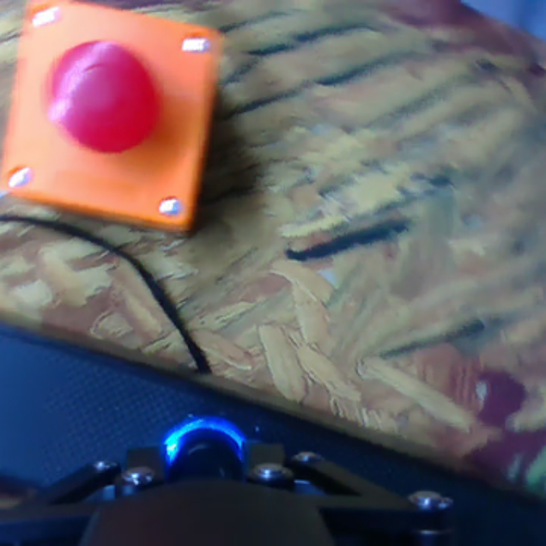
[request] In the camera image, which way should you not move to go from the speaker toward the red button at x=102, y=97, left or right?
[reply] left
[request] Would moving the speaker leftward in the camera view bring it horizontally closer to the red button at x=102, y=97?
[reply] no
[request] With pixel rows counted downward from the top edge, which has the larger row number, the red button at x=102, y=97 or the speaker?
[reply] the speaker
